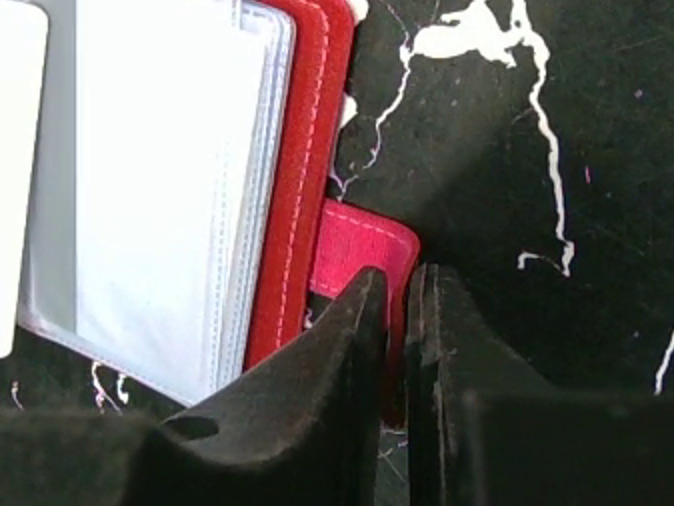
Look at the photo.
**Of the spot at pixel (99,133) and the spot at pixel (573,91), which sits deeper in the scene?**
The spot at pixel (99,133).

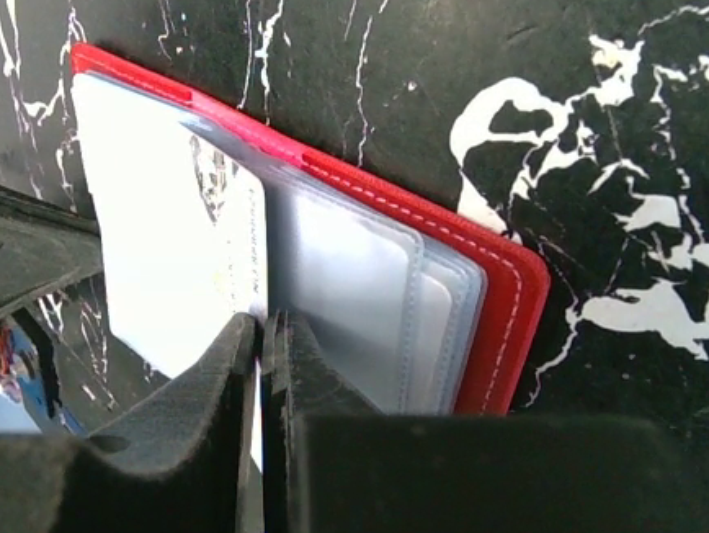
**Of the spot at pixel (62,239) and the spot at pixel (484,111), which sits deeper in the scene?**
The spot at pixel (62,239).

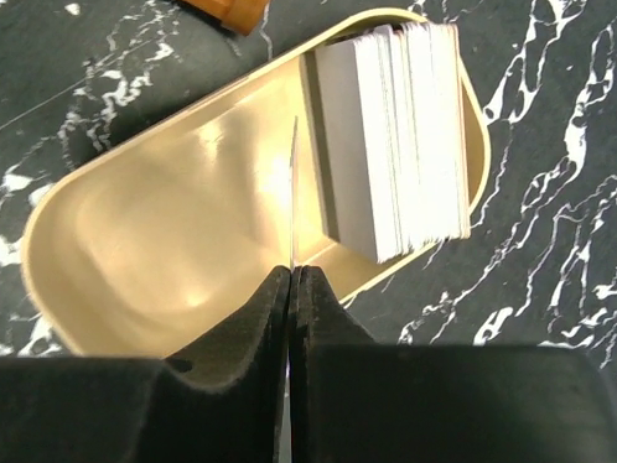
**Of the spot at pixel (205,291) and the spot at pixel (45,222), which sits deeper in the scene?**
The spot at pixel (205,291).

